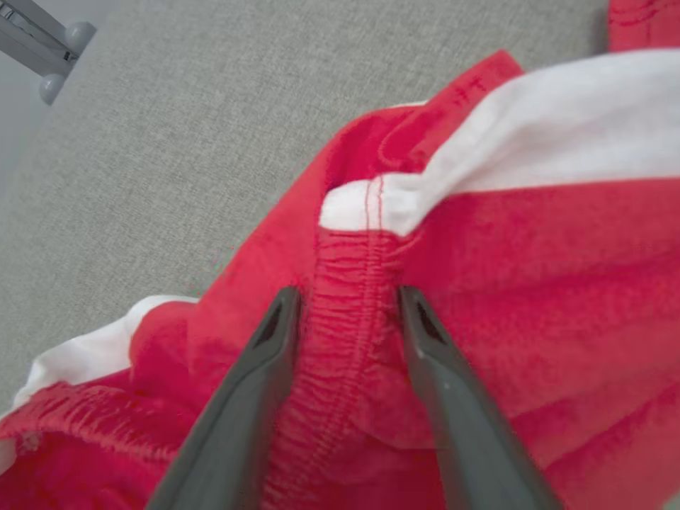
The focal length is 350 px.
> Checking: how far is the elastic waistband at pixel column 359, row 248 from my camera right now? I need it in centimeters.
9.8 cm.
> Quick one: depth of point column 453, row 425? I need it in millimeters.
Depth: 66 mm.
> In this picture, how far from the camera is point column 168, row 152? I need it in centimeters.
Approximately 16.5 cm.
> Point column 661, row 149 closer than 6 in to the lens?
yep
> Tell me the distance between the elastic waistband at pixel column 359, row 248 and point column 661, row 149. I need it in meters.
The distance is about 0.081 m.
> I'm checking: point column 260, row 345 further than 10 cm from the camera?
nope
